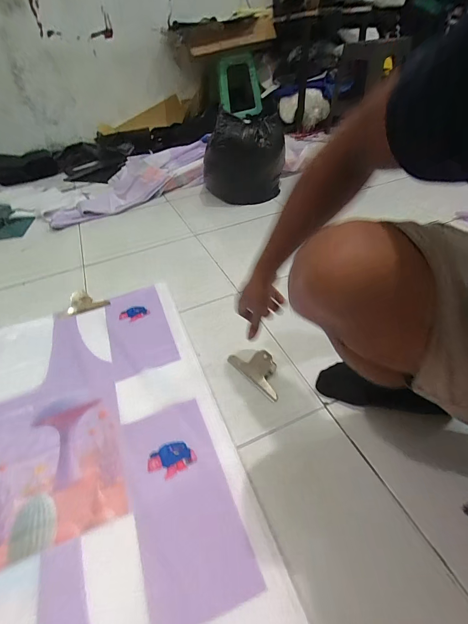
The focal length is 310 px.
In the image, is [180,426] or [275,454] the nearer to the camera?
[275,454]

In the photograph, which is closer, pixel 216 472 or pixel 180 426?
pixel 216 472

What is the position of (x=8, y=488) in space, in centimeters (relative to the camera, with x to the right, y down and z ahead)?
(-36.9, 29.0, 51.5)

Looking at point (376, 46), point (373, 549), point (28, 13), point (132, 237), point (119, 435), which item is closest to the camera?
point (373, 549)

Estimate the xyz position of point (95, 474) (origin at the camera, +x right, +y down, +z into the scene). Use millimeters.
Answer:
(-231, 270, 524)

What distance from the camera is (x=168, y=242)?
1.146m

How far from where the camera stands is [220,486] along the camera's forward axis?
19.45 inches

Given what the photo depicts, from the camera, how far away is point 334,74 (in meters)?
2.211

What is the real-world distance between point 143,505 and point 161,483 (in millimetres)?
39

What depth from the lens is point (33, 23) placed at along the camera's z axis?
5.203 feet

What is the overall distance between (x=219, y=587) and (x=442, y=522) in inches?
12.49

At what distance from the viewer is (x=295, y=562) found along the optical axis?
41.9 cm

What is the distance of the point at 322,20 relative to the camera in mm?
2082

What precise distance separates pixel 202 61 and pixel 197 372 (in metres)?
2.294

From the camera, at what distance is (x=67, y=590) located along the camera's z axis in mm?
419

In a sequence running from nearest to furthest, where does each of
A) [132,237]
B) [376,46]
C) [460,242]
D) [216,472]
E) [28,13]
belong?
[460,242]
[216,472]
[132,237]
[28,13]
[376,46]

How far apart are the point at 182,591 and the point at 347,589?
20.9 centimetres

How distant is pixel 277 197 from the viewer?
1.373 m

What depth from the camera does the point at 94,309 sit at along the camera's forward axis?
84.6 centimetres

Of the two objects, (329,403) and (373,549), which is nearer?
(373,549)

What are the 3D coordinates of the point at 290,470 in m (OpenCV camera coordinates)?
(0.090, 0.253, 0.500)

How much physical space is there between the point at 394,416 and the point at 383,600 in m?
0.259

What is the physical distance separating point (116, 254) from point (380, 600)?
1.078m
